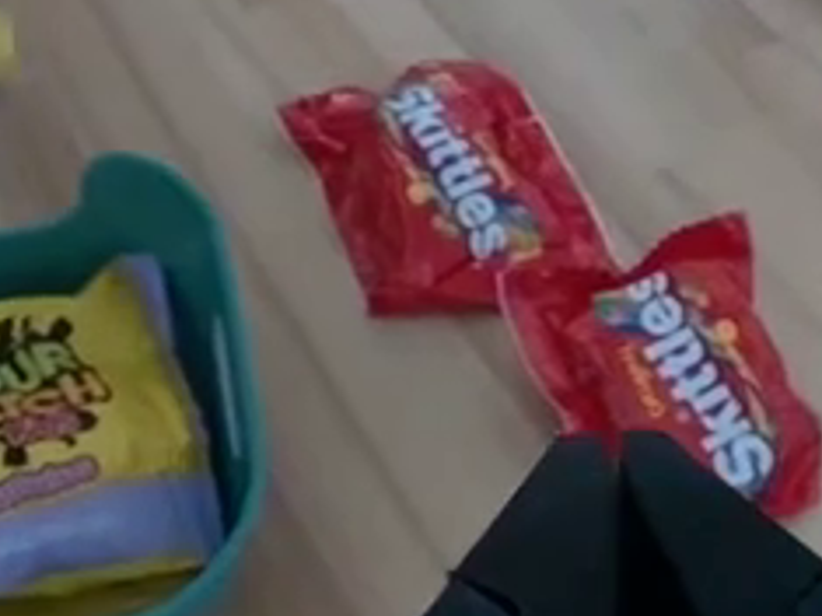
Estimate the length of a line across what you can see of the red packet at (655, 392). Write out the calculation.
Actual span ≈ 5.5 cm
Opposite edges: (565, 426), (775, 348)
Span in pixels = √((775 − 565)² + (426 − 348)²) = 224 px
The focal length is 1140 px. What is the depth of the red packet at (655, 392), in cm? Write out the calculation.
Distance from the camera = focal length × actual span ÷ span in pixels = 1140 × 5.5 ÷ 224 = 28.0 cm
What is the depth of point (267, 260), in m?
0.301
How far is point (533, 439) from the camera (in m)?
0.281
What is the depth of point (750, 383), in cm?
27.3
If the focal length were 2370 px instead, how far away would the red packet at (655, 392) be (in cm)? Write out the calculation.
Distance from the camera = focal length × actual span ÷ span in pixels = 2370 × 5.5 ÷ 224 = 58.2 cm
